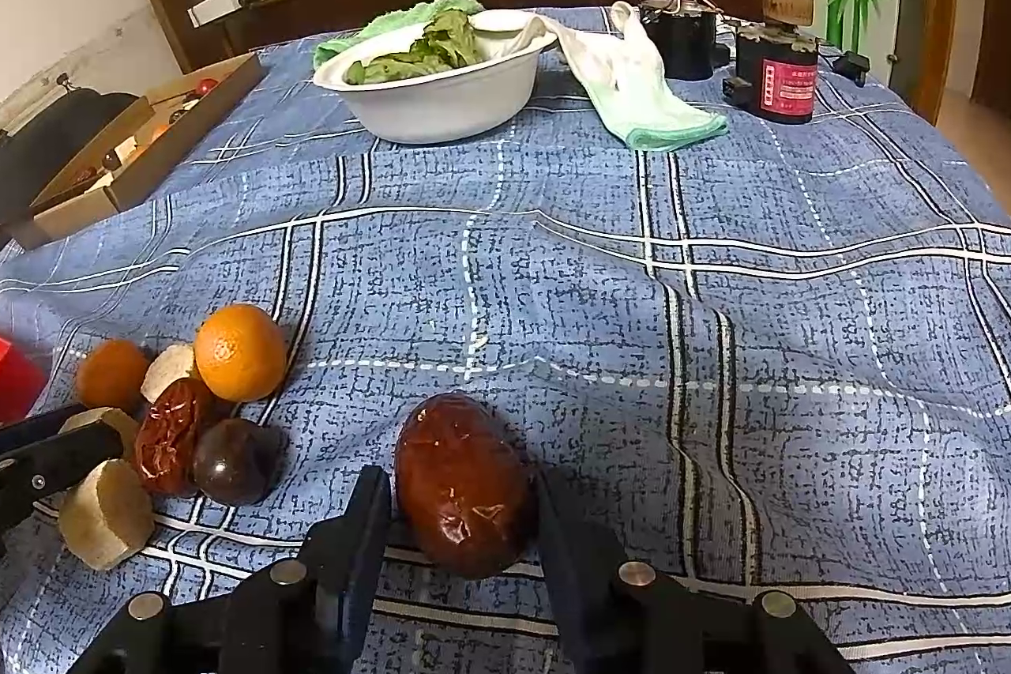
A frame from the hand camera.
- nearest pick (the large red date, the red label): the large red date
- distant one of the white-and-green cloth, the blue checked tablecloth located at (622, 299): the white-and-green cloth
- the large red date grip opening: 3 centimeters
